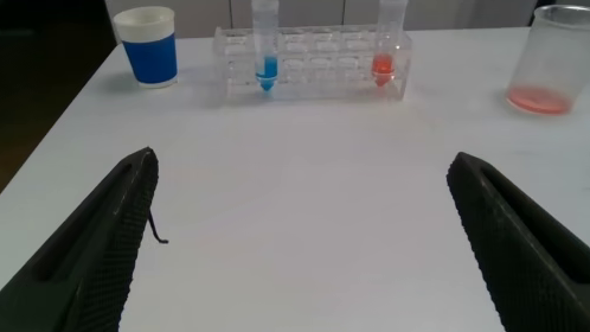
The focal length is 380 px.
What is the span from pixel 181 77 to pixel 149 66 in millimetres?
57

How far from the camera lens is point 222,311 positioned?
0.265m

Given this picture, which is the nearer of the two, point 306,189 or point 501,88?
point 306,189

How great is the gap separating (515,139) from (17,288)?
0.472 metres

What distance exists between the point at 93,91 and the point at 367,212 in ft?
1.338

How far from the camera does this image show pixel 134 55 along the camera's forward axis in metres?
0.488

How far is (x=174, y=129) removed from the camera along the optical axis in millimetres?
440

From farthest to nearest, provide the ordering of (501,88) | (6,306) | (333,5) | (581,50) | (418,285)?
(333,5) > (501,88) > (581,50) > (418,285) > (6,306)

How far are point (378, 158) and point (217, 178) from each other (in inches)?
6.57

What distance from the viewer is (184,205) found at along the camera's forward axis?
0.345 meters

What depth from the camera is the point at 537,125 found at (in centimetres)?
45.8

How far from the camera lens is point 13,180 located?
14.30 inches

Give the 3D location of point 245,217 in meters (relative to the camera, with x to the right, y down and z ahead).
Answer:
(-0.044, 0.045, 0.335)

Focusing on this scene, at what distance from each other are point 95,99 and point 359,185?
14.41 inches

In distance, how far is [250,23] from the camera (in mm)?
1372

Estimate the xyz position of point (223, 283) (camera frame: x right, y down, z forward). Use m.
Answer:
(-0.054, 0.089, 0.282)

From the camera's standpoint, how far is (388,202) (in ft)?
1.161

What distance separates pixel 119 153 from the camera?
402 mm

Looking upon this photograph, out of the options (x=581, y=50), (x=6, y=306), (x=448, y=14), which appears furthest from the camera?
(x=448, y=14)

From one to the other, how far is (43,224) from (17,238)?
23 mm

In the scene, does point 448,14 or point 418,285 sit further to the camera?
point 448,14

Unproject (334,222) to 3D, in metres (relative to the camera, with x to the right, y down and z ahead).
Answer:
(0.034, 0.049, 0.334)
